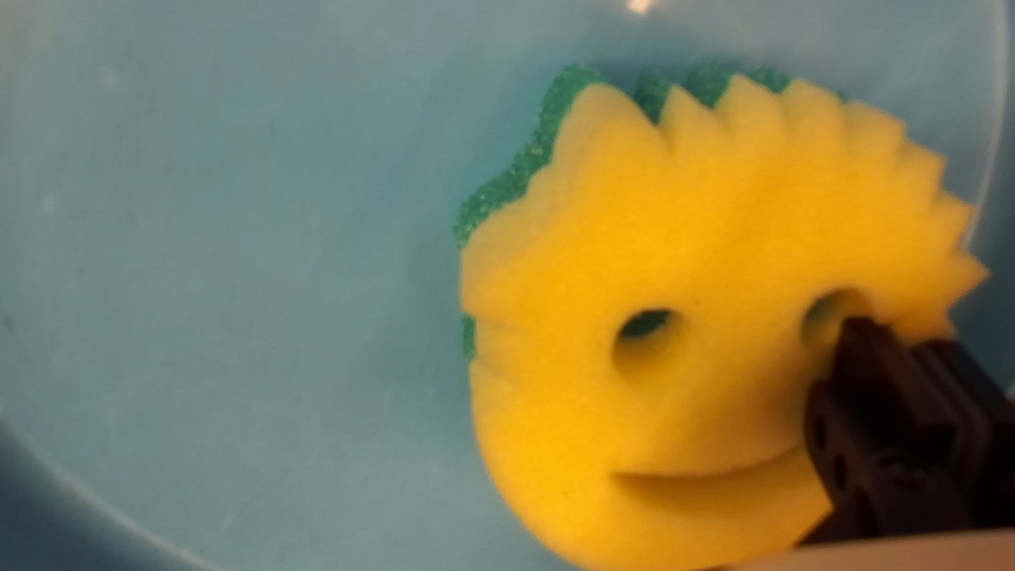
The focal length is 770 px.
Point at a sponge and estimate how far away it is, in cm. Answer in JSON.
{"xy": [729, 394], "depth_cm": 15.0}
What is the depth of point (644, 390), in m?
0.145
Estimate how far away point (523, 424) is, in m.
0.141
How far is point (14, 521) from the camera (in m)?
0.153
